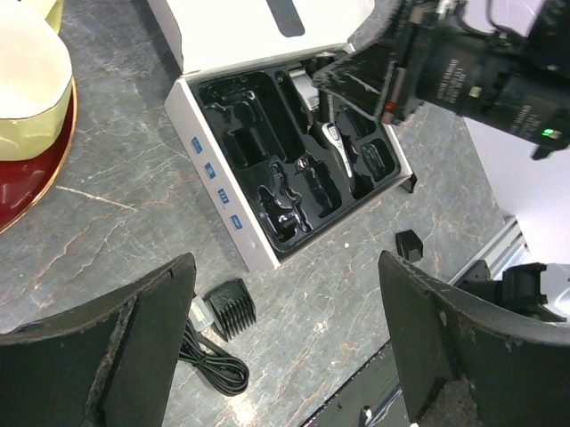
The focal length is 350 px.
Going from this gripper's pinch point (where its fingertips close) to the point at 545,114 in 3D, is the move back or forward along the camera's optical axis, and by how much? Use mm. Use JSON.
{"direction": "forward", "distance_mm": 81}

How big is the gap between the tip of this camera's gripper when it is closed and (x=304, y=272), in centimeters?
29.3

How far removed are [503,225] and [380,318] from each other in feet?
1.468

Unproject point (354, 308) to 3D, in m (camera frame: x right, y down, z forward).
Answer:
(0.087, 0.127, 0.472)

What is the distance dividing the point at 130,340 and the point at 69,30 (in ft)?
1.214

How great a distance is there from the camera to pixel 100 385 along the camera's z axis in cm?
7.4

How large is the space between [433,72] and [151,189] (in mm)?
276

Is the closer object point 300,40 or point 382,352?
point 300,40

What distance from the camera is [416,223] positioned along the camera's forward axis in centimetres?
58.5

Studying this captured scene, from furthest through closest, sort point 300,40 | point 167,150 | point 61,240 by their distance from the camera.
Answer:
point 300,40, point 167,150, point 61,240

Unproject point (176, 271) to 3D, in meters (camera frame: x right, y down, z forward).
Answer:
(-0.040, 0.020, 0.124)

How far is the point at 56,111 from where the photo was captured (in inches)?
8.82

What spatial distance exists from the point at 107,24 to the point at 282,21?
191mm

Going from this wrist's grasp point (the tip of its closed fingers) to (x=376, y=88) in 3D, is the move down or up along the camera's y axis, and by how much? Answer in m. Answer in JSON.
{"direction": "up", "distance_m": 0.127}

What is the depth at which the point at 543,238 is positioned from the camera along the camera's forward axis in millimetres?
775

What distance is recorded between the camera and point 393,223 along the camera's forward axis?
0.552 meters

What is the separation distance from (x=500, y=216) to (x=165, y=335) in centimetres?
82.0

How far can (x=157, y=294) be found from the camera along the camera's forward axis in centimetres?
10.5

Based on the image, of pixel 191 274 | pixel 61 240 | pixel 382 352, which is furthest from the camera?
pixel 382 352

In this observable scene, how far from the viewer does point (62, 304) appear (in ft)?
0.956

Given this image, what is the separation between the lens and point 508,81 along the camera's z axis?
23.5 centimetres

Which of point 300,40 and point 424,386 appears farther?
point 300,40

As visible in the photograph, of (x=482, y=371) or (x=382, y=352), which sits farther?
(x=382, y=352)

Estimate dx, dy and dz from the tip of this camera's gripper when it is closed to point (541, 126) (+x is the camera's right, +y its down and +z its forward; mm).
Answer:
(173, -79, 86)

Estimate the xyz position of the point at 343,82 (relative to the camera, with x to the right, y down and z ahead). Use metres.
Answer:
(0.048, -0.121, 0.318)

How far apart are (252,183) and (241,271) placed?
0.333 feet

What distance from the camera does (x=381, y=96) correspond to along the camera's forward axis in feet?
0.941
